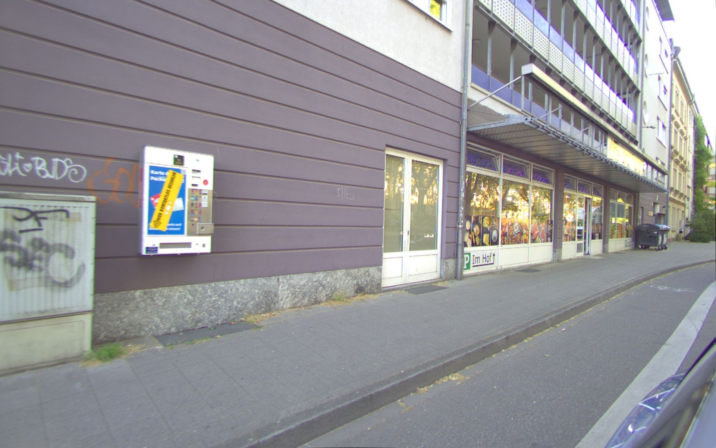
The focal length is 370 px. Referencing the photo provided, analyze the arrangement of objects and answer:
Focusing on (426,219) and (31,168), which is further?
(426,219)

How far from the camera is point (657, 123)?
24416 mm

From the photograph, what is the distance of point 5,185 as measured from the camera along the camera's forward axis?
3.09m

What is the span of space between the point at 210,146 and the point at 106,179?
1.09m

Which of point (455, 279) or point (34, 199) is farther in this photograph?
point (455, 279)

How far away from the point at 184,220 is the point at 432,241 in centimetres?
508

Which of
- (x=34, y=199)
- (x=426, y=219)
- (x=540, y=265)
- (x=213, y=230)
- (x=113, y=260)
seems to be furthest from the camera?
(x=540, y=265)

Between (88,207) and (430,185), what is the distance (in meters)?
5.84

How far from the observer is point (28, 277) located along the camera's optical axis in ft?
9.66

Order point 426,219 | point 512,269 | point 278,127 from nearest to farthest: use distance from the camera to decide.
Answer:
point 278,127
point 426,219
point 512,269

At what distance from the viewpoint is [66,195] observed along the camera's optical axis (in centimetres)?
310

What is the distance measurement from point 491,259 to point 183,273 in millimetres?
7433

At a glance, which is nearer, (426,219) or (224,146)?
(224,146)

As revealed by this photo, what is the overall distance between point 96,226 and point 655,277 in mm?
13125

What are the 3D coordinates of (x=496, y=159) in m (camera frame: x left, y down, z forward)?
(-3.75, -1.50, 9.70)

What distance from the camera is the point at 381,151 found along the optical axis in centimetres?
624

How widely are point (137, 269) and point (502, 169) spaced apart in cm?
1036

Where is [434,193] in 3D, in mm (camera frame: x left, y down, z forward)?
(-1679, -521, 7642)

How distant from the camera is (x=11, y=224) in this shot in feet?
9.44

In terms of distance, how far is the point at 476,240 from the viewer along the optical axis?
8788mm

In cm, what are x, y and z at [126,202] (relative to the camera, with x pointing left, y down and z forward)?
(228, -17, 371)

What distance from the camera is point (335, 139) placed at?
18.2 feet

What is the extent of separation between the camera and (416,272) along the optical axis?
718 cm
